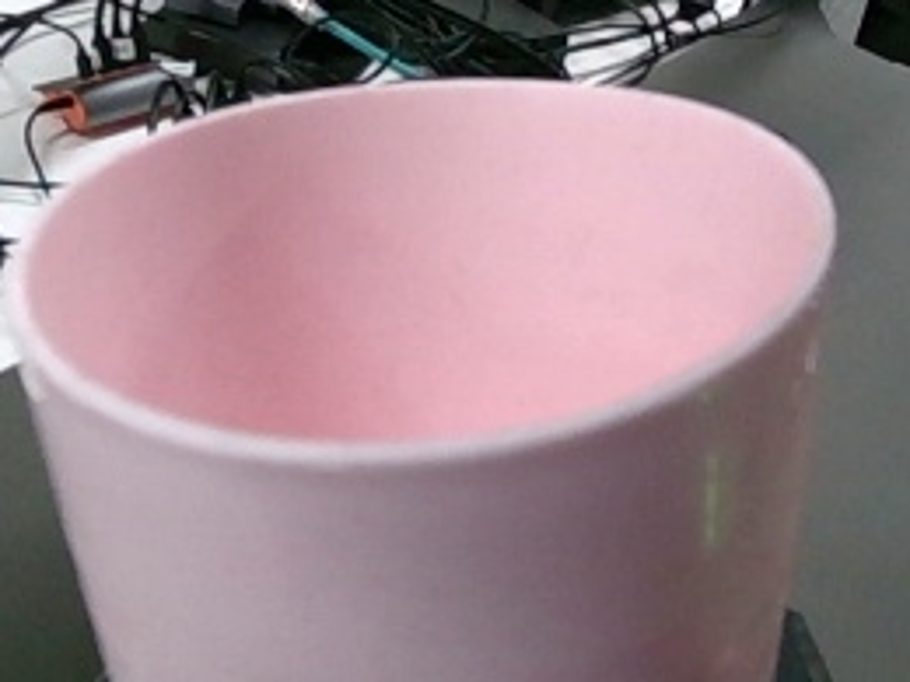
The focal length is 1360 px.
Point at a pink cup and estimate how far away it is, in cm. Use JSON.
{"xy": [425, 379], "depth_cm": 15.4}
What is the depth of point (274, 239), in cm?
14.3
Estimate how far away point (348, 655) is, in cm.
9.3
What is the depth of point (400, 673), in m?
0.094
